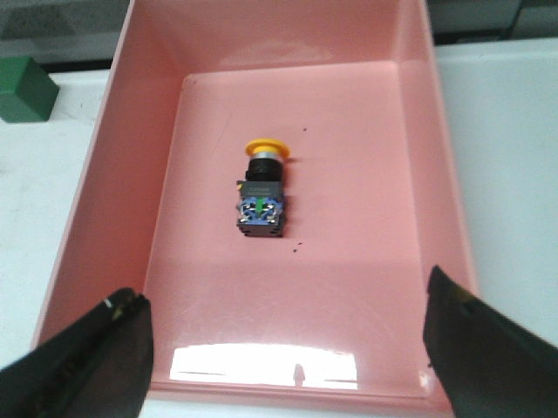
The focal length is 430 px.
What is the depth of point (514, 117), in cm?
37.5
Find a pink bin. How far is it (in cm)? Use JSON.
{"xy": [266, 322], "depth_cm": 32.2}
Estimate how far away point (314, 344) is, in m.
0.31
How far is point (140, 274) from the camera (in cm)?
34.6
